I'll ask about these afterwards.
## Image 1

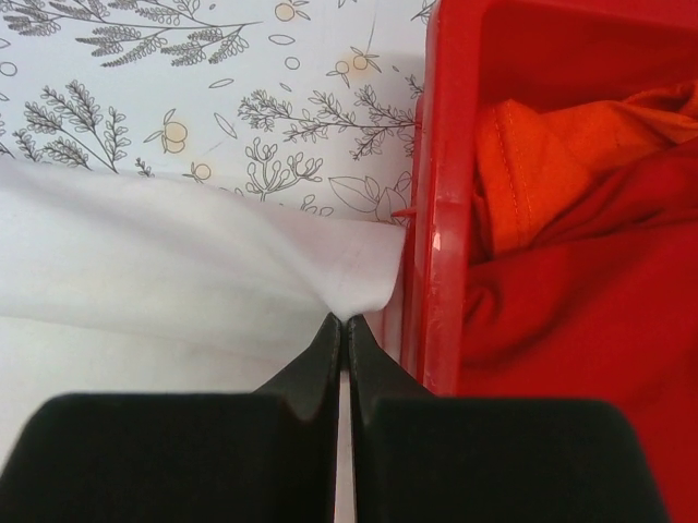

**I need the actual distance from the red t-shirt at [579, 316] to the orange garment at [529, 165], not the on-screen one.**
~2.7 in.

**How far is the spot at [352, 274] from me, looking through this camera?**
~6.1 in.

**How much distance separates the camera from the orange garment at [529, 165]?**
~7.3 in.

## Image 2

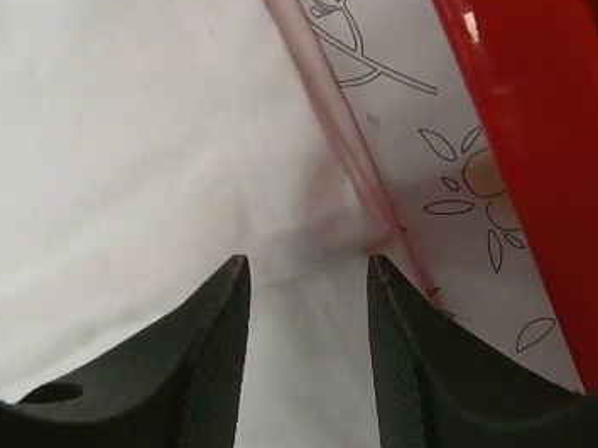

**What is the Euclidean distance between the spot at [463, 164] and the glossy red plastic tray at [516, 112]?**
~3.2 in.

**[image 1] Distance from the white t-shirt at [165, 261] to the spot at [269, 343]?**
~2.1 in.

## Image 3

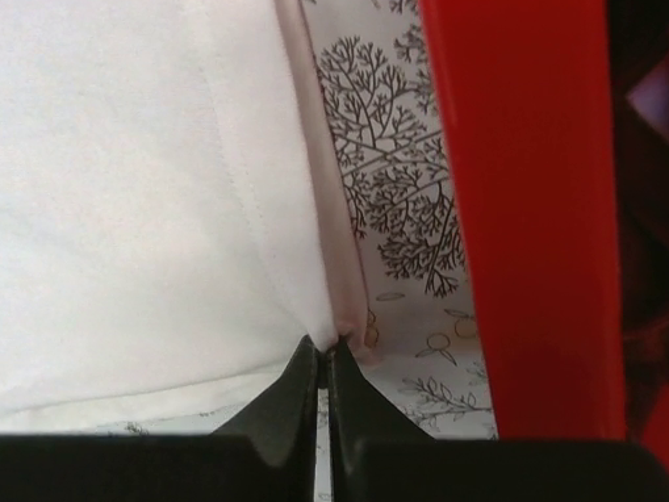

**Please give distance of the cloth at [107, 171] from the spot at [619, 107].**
~4.7 in.

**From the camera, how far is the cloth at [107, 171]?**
~5.5 in.

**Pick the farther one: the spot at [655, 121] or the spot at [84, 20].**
The spot at [84, 20].

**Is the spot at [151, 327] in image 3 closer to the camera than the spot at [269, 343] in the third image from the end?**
Yes.

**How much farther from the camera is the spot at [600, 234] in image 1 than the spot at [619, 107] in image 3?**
3.8 in.

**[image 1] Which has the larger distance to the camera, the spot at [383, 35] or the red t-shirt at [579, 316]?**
The spot at [383, 35].

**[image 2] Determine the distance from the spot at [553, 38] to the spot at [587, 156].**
~0.5 in.

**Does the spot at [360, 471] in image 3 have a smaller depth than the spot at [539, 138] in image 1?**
Yes.

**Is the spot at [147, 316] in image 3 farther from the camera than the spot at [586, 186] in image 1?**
No.

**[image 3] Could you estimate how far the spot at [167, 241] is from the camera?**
~5.7 in.

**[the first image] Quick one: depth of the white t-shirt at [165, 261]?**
~6.7 in.

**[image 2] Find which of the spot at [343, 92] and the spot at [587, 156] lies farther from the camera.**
The spot at [343, 92].

